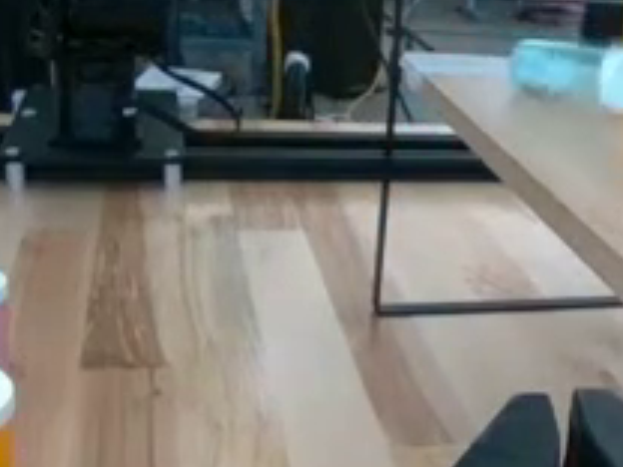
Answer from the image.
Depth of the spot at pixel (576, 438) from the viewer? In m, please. 0.089m.
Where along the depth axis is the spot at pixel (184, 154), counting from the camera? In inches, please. 29.6in.
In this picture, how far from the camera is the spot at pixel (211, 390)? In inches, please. 18.4in.
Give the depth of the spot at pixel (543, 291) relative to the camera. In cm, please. 58.7cm.
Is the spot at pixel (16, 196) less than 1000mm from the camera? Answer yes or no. Yes.
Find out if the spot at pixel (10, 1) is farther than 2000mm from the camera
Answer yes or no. No.
